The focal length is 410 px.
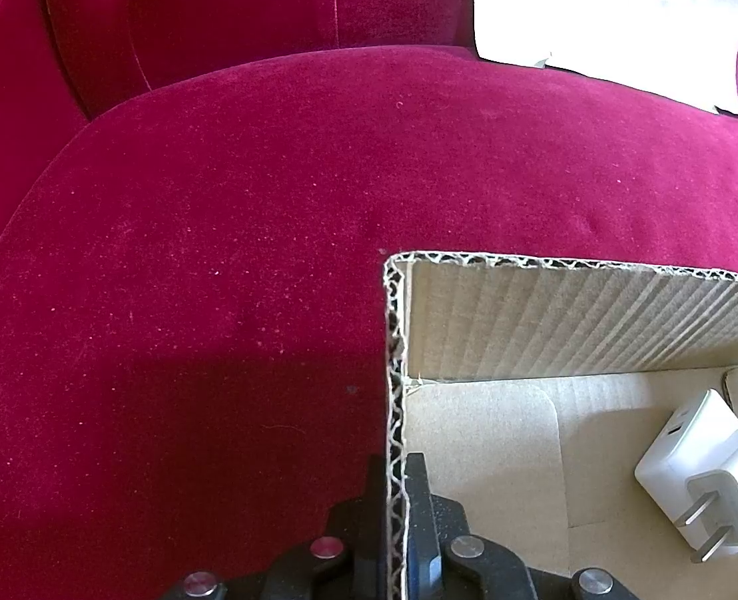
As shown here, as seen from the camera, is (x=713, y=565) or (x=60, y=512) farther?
(x=60, y=512)

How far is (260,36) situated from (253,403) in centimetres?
32.7

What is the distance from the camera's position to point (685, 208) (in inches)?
7.36

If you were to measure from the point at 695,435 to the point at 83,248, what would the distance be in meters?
0.299

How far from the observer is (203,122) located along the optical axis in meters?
0.250

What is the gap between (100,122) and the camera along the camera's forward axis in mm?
287

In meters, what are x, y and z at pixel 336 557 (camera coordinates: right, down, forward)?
(-0.007, 0.051, 0.071)

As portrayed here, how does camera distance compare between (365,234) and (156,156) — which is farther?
(156,156)

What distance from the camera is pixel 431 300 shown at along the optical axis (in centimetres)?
9.9

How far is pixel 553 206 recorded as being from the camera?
0.186 metres

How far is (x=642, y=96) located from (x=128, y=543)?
0.431 meters

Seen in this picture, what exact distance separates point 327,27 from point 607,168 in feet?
0.850

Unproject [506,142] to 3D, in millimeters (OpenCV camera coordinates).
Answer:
(76, -93, 214)

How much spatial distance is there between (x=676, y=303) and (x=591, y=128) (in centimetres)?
18.1

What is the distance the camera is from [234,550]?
112 mm

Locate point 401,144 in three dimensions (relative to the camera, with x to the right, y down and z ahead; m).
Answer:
(0.017, -0.087, 0.215)

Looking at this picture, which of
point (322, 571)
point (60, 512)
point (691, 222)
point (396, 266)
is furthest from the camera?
point (691, 222)

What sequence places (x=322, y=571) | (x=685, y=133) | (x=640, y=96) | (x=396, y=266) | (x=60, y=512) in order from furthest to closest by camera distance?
1. (x=640, y=96)
2. (x=685, y=133)
3. (x=60, y=512)
4. (x=396, y=266)
5. (x=322, y=571)

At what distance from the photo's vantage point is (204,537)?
0.375 feet

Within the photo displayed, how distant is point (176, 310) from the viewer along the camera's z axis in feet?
0.542

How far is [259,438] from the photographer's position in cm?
13.4

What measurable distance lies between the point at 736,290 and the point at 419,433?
0.376 feet

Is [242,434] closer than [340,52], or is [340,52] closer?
[242,434]
